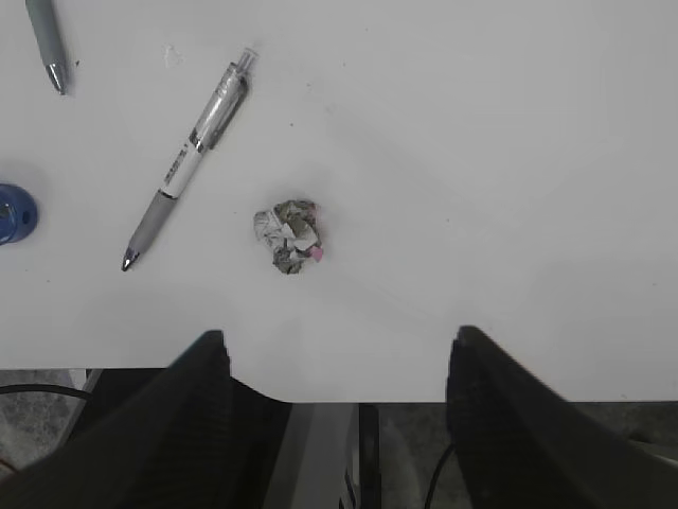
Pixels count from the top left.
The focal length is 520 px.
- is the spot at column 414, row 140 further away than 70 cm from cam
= no
